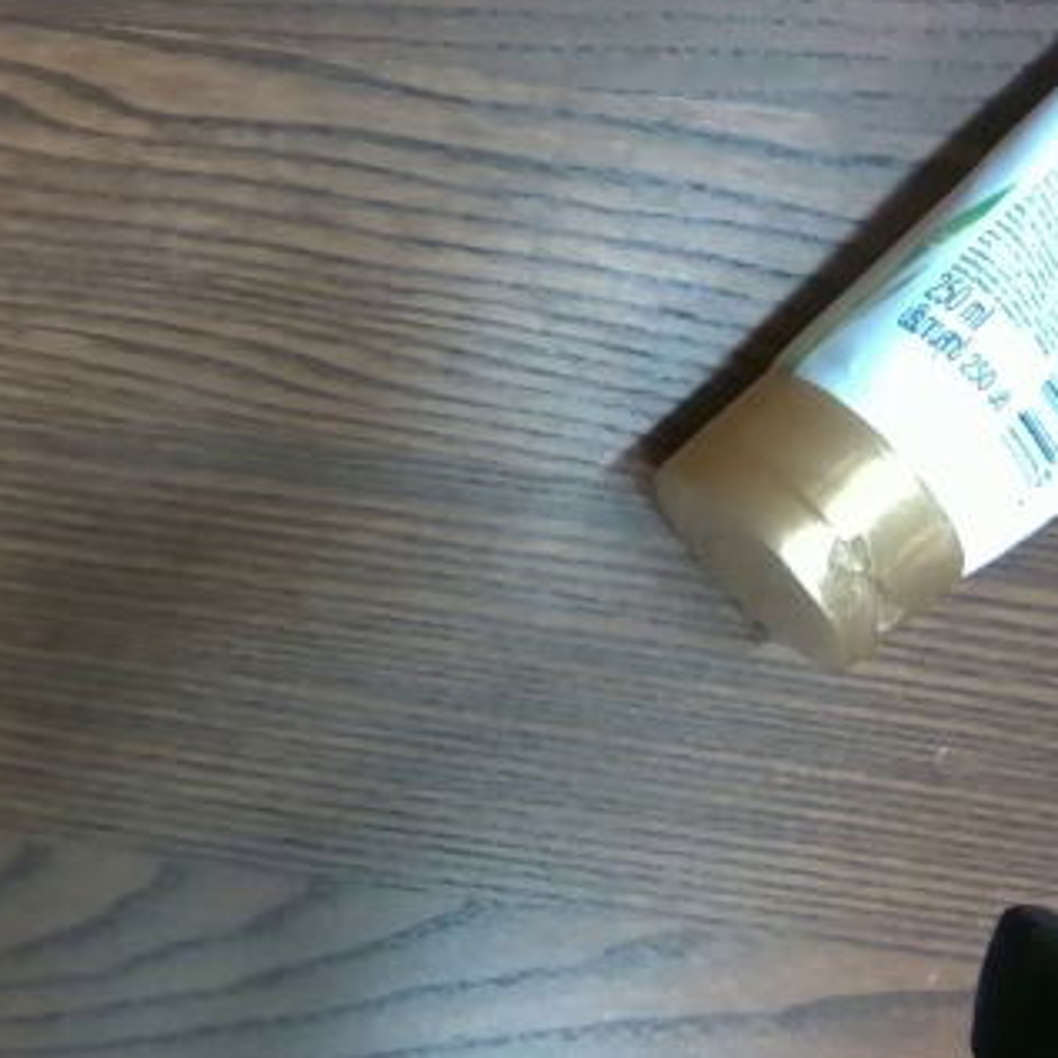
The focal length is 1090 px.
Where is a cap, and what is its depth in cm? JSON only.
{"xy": [802, 512], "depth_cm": 17.1}
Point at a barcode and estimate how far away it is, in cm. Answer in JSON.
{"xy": [1052, 428], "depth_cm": 17.0}
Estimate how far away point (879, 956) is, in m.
0.232
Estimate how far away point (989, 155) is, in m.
0.184
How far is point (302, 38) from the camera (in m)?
0.205
